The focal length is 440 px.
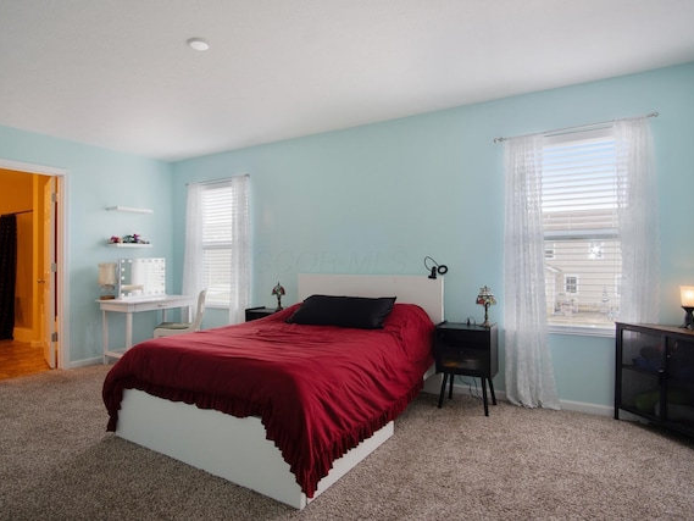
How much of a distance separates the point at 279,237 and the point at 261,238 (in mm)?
270

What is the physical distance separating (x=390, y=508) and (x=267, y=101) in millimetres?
3214

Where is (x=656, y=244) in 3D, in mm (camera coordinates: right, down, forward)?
(2220, -114, 3242)

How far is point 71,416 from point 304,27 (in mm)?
3236

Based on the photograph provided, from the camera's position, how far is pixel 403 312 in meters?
3.70

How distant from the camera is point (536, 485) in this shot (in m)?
2.35

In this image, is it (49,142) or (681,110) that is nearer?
(681,110)

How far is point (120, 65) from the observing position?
3.04 meters

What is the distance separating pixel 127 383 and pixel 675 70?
4403mm

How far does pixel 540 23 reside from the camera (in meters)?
2.66

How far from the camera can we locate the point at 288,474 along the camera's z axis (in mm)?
2111

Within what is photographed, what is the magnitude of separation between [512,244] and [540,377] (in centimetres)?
109

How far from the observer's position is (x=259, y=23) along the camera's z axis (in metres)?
2.57

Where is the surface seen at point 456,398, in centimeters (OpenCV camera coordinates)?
(94, 119, 382)

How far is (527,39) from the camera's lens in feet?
9.33

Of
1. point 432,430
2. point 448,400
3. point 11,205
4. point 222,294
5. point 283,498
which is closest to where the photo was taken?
point 283,498

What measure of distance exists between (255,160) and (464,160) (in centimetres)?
250

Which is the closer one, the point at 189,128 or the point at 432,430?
the point at 432,430

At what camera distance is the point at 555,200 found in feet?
11.9

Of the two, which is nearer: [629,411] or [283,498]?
[283,498]

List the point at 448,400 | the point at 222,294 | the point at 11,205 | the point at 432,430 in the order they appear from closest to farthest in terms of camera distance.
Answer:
the point at 432,430, the point at 448,400, the point at 222,294, the point at 11,205

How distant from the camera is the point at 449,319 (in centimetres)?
403

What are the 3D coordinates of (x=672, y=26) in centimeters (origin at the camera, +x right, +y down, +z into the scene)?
(196, -141, 273)
